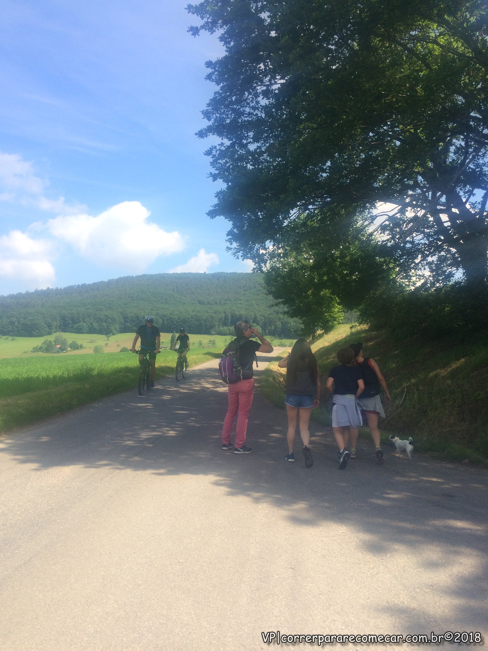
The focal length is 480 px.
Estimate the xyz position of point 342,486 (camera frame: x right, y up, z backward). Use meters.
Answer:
(1.18, -1.94, -5.81)

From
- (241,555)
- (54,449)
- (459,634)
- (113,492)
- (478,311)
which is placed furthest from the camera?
(478,311)

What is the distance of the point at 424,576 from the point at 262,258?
10258 millimetres

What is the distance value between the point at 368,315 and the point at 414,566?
16625 millimetres

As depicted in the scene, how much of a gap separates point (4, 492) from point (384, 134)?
1056 centimetres

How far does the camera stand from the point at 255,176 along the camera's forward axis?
11.0 metres

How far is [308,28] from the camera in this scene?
1005 cm

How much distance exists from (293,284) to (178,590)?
19.9m

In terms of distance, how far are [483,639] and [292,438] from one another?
4.33 m

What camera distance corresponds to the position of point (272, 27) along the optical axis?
10.7 metres

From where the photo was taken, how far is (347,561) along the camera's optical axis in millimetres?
3742

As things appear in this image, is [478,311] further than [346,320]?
No

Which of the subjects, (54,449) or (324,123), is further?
(324,123)

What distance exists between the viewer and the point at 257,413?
11.7 metres

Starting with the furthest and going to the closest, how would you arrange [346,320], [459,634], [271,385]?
[346,320] → [271,385] → [459,634]

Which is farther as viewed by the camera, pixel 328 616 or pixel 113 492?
pixel 113 492

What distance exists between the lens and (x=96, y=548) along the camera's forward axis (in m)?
3.84

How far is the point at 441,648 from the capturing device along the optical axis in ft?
8.87

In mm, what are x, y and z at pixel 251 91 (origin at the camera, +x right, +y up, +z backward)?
(179, 5584, -11562)

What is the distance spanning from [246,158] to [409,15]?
4379 millimetres

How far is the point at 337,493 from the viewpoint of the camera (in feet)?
18.2

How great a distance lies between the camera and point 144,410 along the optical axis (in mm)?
10914

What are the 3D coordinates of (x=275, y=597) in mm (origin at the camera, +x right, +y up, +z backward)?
(207, -1778, -3166)
